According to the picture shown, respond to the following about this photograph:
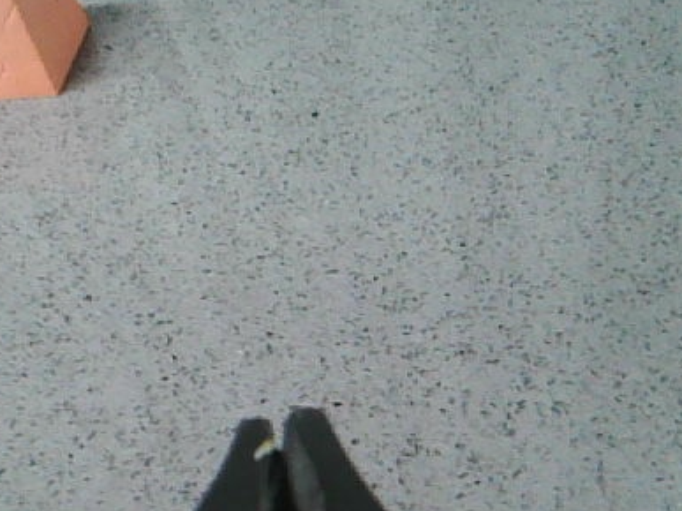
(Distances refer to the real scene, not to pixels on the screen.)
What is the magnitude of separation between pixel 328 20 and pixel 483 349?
0.671 ft

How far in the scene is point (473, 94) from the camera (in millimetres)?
368

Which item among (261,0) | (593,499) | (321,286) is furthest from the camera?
(261,0)

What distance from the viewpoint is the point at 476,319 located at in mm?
291

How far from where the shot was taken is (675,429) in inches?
10.13

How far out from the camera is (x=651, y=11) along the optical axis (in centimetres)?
39.0

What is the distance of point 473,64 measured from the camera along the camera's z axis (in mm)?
381

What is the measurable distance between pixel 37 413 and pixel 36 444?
0.012m

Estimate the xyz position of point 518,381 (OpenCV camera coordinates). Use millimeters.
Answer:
(55, 39, 273)

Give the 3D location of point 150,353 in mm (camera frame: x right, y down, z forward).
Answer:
(-66, 34, 297)

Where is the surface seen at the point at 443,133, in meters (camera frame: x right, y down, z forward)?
(0.041, -0.050, 0.355)

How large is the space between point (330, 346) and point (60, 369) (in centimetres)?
9.5

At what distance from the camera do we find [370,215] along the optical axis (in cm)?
32.8

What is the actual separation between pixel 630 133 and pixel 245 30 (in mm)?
187

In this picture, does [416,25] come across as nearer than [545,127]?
No

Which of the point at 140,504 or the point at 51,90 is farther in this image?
the point at 51,90

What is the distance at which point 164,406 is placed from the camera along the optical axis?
28.2cm

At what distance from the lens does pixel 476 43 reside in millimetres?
391

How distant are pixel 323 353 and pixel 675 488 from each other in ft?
0.361

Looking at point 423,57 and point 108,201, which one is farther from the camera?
point 423,57

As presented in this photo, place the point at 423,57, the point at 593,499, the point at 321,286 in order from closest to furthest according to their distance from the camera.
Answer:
1. the point at 593,499
2. the point at 321,286
3. the point at 423,57

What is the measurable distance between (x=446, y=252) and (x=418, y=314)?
1.15 inches

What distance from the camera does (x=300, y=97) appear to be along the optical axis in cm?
38.2
